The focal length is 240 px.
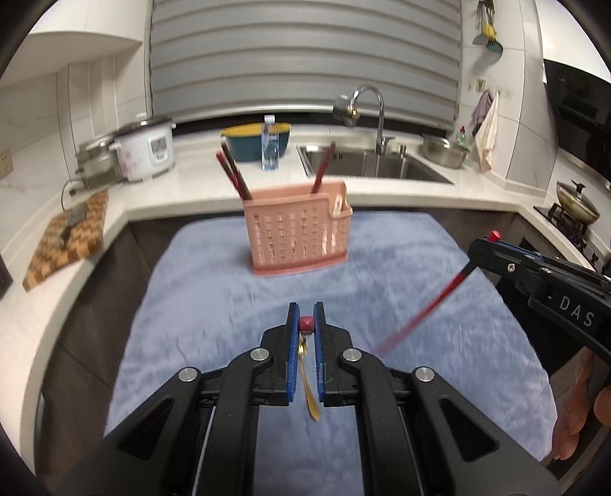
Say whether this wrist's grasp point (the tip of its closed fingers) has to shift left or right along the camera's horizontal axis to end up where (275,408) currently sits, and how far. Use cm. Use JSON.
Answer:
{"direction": "left", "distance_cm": 3.6}

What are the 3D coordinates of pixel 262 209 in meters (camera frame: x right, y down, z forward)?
(-0.068, -0.059, 0.354)

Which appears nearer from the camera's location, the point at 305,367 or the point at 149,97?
the point at 305,367

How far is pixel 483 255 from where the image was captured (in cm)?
12.1

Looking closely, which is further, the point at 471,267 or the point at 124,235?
the point at 124,235

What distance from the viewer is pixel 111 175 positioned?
701 millimetres

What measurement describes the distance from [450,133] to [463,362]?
140.3 centimetres

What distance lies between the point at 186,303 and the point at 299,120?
1040mm

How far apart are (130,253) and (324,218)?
61.0 centimetres

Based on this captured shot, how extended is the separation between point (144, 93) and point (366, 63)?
1111 mm

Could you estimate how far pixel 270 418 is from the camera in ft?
0.73

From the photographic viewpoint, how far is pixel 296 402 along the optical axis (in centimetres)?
24.1

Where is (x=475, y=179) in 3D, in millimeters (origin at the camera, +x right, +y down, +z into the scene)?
(804, -324, 868)

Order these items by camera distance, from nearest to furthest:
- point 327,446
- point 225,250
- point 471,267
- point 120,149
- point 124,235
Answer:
point 471,267 → point 327,446 → point 225,250 → point 124,235 → point 120,149

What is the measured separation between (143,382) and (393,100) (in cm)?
140.7

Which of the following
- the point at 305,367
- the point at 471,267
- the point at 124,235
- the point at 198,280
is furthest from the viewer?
the point at 124,235

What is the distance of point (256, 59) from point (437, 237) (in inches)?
41.35

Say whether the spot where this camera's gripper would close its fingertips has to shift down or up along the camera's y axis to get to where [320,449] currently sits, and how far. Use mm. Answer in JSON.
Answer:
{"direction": "down", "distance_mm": 193}

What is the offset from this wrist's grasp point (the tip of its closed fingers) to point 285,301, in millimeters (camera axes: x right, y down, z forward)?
(-34, 53, 245)

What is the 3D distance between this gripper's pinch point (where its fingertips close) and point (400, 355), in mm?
238

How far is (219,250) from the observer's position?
1.588ft

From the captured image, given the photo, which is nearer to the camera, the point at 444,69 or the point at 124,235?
the point at 124,235

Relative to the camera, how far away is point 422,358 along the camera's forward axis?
281mm

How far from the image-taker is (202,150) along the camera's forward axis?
1.00 meters

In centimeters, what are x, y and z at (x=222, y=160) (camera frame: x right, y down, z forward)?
(-11.2, -11.6, 28.5)

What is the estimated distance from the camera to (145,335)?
0.30 m

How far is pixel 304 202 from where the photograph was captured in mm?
362
